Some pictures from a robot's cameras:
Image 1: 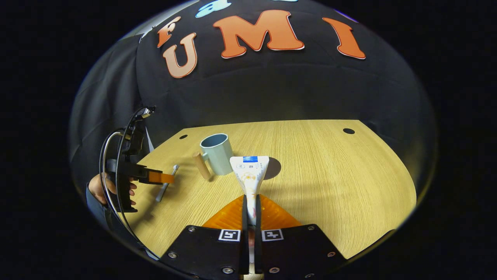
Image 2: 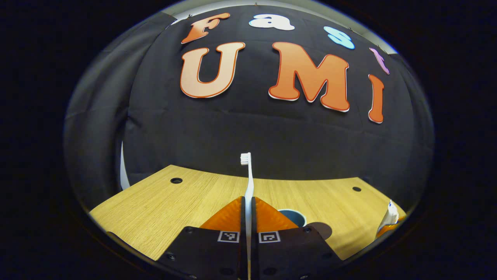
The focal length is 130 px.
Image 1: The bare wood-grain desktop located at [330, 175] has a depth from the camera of 0.226 m.
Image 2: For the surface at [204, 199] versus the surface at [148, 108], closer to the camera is the surface at [204, 199].
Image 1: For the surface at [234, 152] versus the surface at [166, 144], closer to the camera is the surface at [234, 152].
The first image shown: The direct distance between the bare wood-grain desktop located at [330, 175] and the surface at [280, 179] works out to 0.116 m.
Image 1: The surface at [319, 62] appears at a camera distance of 0.312 m.
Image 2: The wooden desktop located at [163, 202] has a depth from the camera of 0.315 m.
